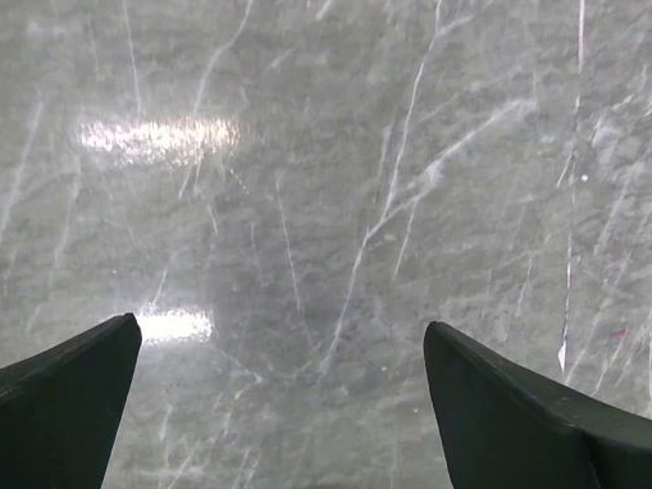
1. Which is closer to where the photo was taken from, the point at (619,228) or the point at (90,316)?
point at (90,316)
2. What's the camera depth reading for the point at (169,225)? [cm] No need to be exact. Leave out the unit.
33
3. Next, the distance between the point at (620,420) and the point at (557,310). [cm] No need to be exact. Leave out the unit.
35
4. Which is farther out, the point at (557,310) or the point at (620,420)?
point at (557,310)
5. What's the z-distance of the point at (260,282) from the camera? [cm] No need to be exact. Leave out the unit.
35
